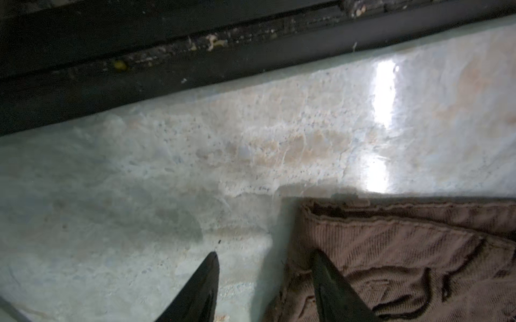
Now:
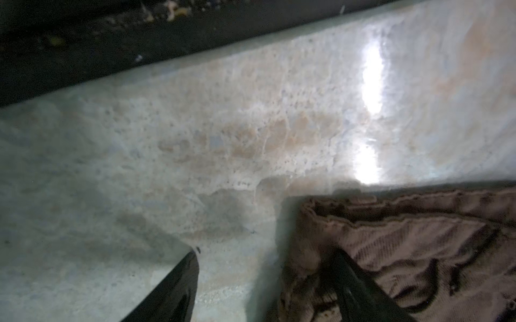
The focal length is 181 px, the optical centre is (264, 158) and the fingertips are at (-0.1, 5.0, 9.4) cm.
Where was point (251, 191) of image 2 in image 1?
[270, 196]
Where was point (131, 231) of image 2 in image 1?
[165, 225]
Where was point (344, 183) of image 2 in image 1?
[352, 193]
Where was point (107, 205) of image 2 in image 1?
[149, 201]
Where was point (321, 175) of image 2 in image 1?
[332, 185]
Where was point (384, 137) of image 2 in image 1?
[389, 154]
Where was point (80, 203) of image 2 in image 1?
[127, 197]
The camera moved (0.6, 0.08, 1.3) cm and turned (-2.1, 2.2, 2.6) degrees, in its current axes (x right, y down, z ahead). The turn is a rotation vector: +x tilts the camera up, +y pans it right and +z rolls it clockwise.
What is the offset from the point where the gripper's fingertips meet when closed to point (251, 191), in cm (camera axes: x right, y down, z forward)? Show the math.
Match in image 1: (270, 196)
Lens distortion: small
Corrected for the turn = (270, 196) rotated by (2.1, -2.2, -2.6) degrees = (265, 189)
Shift in x = 265 − 251 = 14 px
Pixels from centre = 265 − 264 = 1 px
Depth = (focal length × move right − pixels from centre × move ahead) / shift = (181 × 0.6 − 1 × 1.3) / 14 = (108.6 − 1.3) / 14 = 107.3 / 14 = 7.7 cm
Right of the camera = (x − centre x) × depth / focal length = (251 − 264) × 7.7 / 181 = -0.6 cm
Down from the camera = (y − centre y) × depth / focal length = (191 − 158) × 7.7 / 181 = 1.4 cm
Offset = (right, down, depth) − fingertips = (-0.6, 1.4, 7.7) − (-0.1, 5.0, 9.4) = (-0.5, -3.6, -1.7) cm
Between the fingers? no
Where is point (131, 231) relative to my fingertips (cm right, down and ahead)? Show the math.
Match in image 1: (165, 225)
Lens distortion: small
Corrected for the turn = (165, 225) rotated by (2.1, -2.2, -2.6) degrees = (160, 224)
Shift in x = 160 − 131 = 29 px
Pixels from centre = 160 − 264 = -104 px
Depth = (focal length × move right − pixels from centre × move ahead) / shift = (181 × 0.6 − (-104) × 1.3) / 29 = (108.6 − (-135.2)) / 29 = 243.8 / 29 = 8.4 cm
Right of the camera ≈ -6.2 cm
Down from the camera ≈ 3.2 cm
Offset = (right, down, depth) − fingertips = (-6.2, 3.2, 8.4) − (-0.1, 5.0, 9.4) = (-6.1, -1.8, -1.0) cm
Between the fingers? no
